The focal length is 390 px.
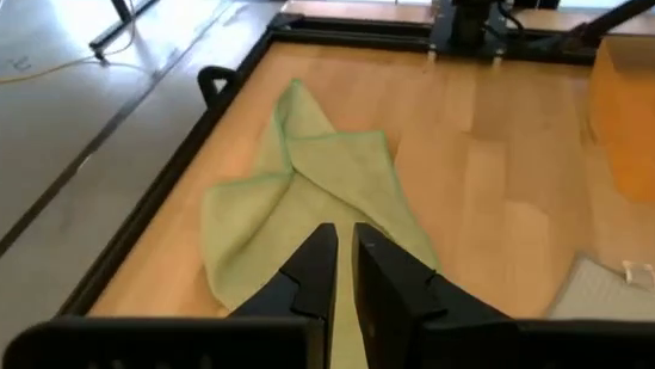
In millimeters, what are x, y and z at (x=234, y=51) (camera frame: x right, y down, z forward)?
(-572, -812, 2326)

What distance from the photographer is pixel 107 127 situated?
77.17 inches

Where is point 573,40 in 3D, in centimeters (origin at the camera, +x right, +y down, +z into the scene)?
(38.9, -22.9, 61.9)

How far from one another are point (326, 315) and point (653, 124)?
64.0 centimetres

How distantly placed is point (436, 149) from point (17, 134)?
7.662 feet

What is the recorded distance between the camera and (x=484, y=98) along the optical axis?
23.45 inches

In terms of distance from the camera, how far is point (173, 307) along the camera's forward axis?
414 millimetres

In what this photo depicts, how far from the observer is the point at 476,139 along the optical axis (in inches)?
21.33

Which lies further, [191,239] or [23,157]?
[23,157]

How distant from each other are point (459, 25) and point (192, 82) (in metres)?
1.827

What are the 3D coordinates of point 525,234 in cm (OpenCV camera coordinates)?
(22.0, 5.6, 43.9)

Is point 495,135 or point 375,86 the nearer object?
point 495,135

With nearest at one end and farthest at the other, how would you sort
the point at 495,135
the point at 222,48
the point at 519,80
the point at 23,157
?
the point at 495,135 < the point at 519,80 < the point at 23,157 < the point at 222,48

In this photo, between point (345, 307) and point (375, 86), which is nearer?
point (345, 307)

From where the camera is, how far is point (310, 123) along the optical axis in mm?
572

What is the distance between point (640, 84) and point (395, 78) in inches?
13.83

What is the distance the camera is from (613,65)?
521 mm

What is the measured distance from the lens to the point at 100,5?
9.538 feet

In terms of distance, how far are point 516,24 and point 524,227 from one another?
40.1 cm

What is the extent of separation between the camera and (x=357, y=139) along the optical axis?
54.5cm

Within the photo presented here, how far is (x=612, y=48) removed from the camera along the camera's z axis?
55.9 centimetres

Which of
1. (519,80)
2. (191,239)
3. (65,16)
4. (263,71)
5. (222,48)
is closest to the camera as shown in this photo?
(191,239)

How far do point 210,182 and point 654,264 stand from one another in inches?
20.35
